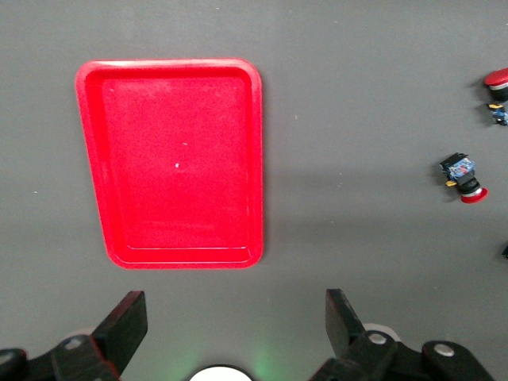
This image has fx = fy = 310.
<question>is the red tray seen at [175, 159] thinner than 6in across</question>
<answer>no</answer>
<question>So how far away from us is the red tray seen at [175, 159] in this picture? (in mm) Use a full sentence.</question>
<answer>The camera is separated from the red tray seen at [175, 159] by 494mm.</answer>
